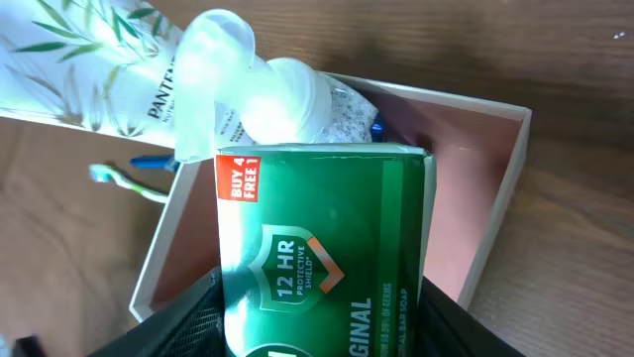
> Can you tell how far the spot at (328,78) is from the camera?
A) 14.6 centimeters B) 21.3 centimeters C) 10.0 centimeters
A
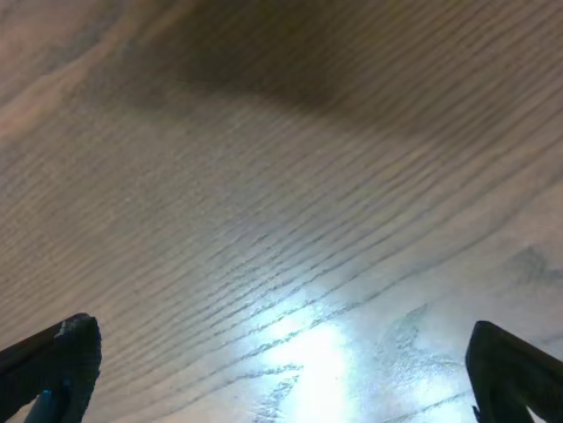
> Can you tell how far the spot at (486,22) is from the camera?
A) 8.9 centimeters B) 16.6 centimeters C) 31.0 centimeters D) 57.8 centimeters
B
